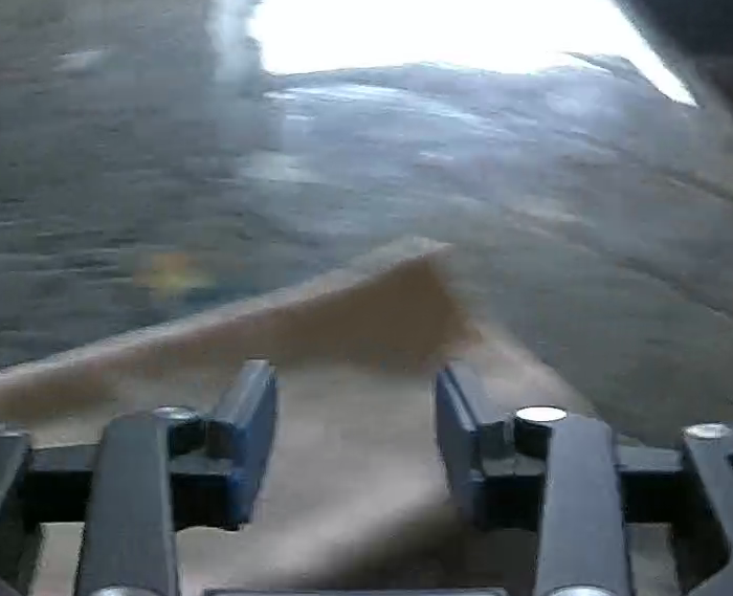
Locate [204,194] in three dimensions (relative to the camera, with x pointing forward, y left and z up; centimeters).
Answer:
(26.2, 5.6, 3.5)

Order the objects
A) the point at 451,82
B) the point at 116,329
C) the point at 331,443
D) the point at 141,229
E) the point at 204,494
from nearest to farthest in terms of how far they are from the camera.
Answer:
the point at 204,494, the point at 331,443, the point at 116,329, the point at 141,229, the point at 451,82

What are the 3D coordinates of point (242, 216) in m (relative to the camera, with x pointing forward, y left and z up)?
(0.252, 0.041, 0.026)

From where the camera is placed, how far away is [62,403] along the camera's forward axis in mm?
194

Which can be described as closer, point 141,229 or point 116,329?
point 116,329

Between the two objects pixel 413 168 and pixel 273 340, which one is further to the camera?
pixel 413 168

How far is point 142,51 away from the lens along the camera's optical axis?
34.2 centimetres

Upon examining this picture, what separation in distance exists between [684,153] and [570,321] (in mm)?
99

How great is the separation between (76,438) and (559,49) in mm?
255

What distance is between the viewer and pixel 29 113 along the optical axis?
1.011ft

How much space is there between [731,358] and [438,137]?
134 mm

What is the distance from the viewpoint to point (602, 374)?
0.199 m

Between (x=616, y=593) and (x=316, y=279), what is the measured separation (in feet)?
0.570

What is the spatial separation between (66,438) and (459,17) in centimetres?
26.5

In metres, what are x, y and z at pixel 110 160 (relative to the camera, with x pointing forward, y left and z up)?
(0.278, 0.096, 0.050)

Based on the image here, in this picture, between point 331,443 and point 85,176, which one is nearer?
point 331,443

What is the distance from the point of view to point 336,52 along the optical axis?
32.9cm

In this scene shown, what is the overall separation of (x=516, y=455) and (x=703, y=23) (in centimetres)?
134.3

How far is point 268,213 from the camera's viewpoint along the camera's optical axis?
25.3cm

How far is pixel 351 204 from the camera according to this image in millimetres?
254

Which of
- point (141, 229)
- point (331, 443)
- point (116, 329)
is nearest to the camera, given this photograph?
point (331, 443)

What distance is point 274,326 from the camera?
206 millimetres

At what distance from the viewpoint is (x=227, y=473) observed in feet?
0.321
